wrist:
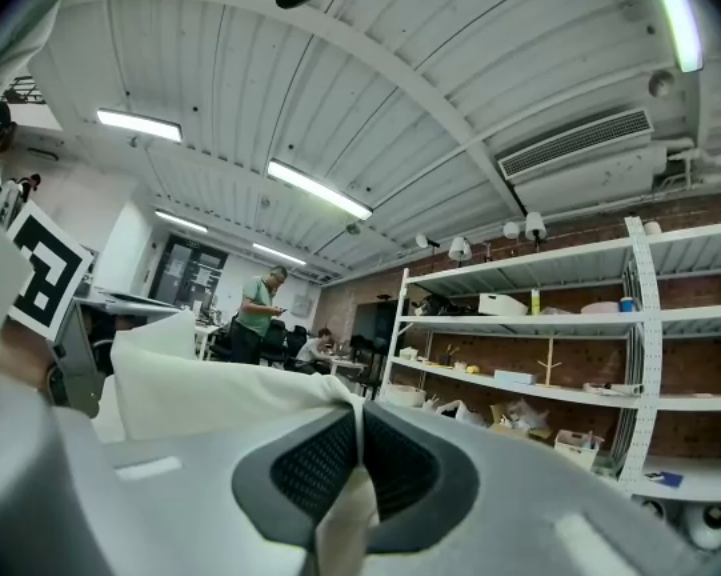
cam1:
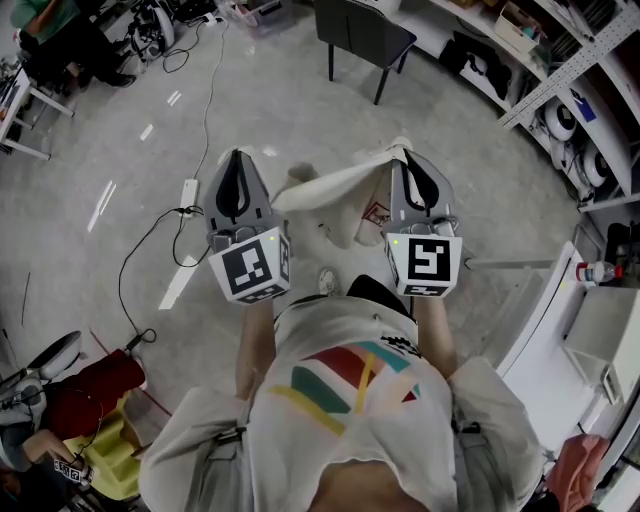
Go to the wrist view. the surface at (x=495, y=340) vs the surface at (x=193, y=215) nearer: The surface at (x=495, y=340).
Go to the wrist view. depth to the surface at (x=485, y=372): 1.65 meters.
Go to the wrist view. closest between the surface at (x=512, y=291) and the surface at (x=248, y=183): The surface at (x=512, y=291).
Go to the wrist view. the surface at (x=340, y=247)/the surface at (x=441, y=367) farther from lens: The surface at (x=340, y=247).
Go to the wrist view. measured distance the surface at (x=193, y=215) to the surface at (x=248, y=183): 2.17 meters.
